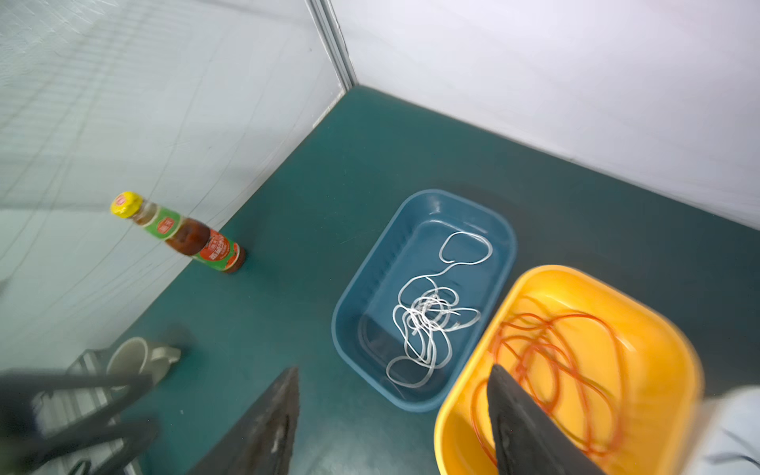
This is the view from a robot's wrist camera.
jaw tips to the sauce bottle at (185, 234) forward along the approach axis: 285mm
lateral correction for the sauce bottle at (185, 234): left
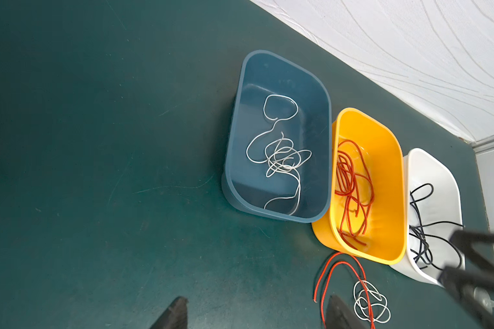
jaw tips to the blue bin at (313, 174) forward along the approach axis: 273mm
lateral correction for the yellow bin at (385, 202): right
